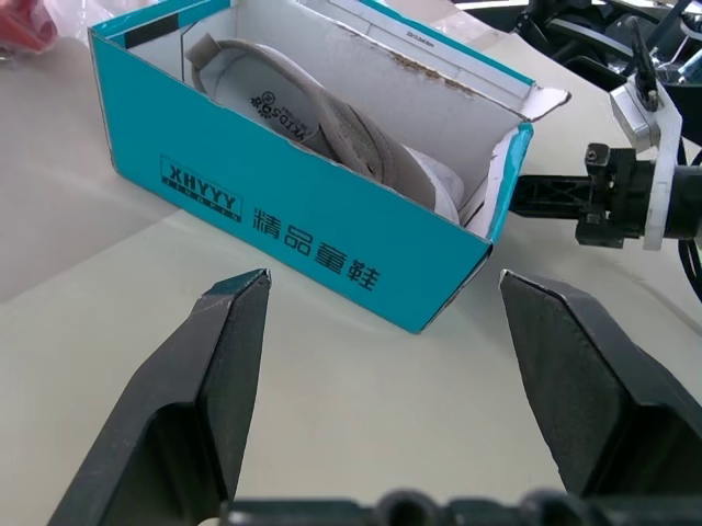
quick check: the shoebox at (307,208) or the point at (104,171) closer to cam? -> the shoebox at (307,208)
